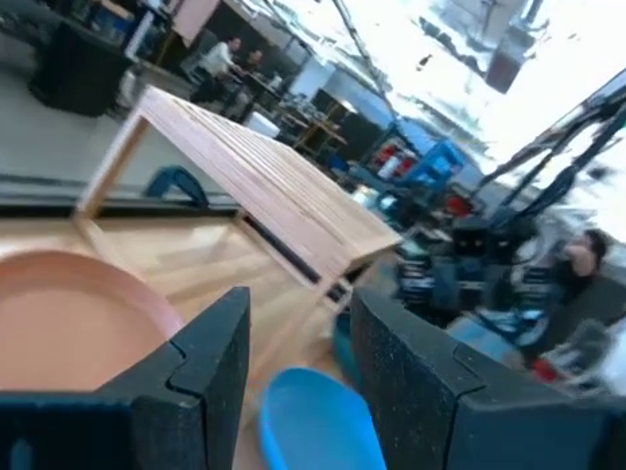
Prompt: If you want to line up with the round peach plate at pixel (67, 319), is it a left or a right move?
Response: left

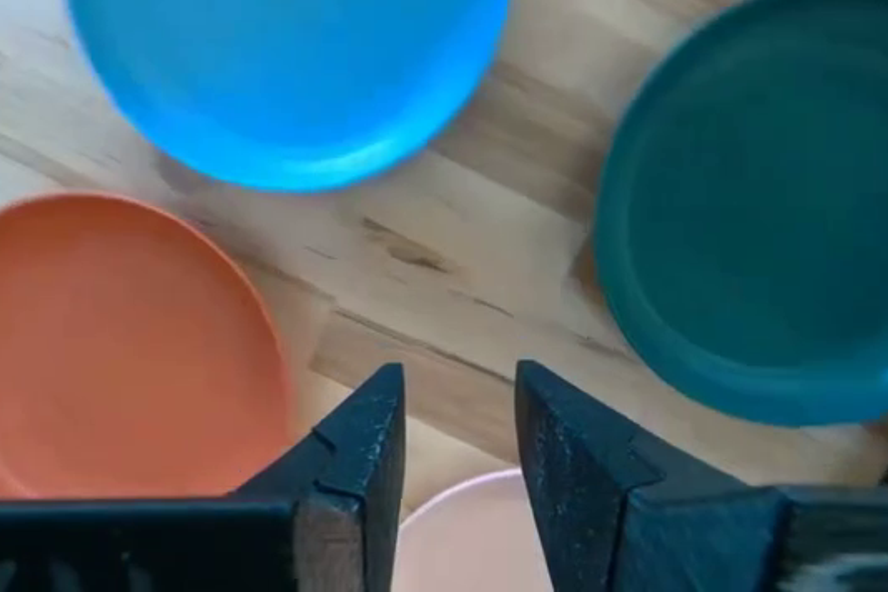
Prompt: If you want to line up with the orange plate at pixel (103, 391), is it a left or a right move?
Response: left

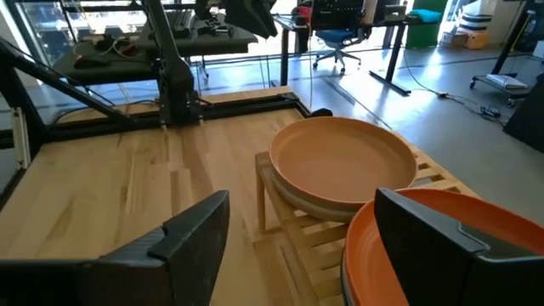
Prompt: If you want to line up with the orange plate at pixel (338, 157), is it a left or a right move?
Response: right

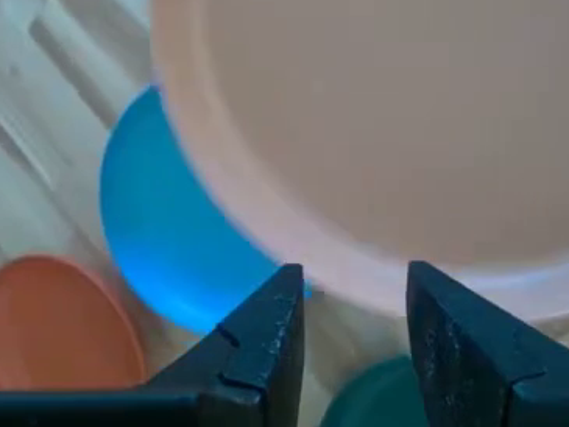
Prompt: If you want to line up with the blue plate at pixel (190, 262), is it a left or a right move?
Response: left

